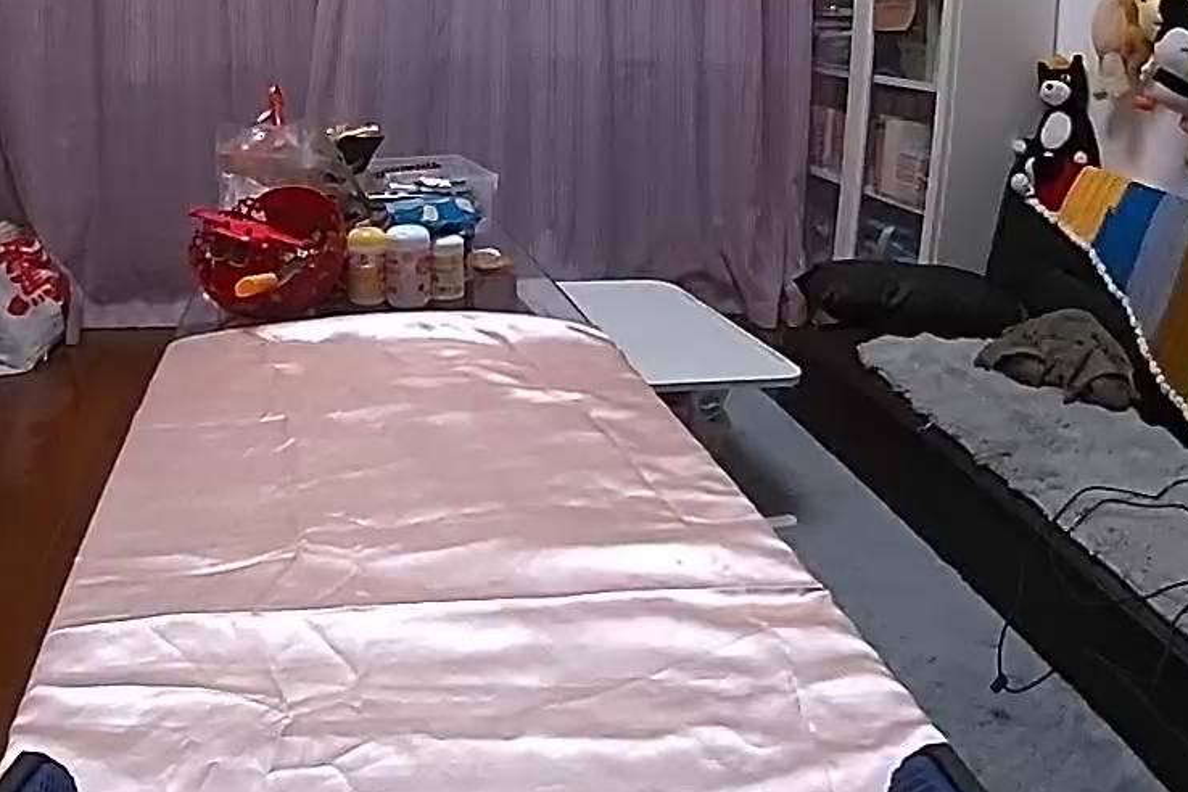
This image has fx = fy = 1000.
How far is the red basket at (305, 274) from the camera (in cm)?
134.4
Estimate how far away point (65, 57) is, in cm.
225.8
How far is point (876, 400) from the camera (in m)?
1.639
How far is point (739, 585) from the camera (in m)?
0.671
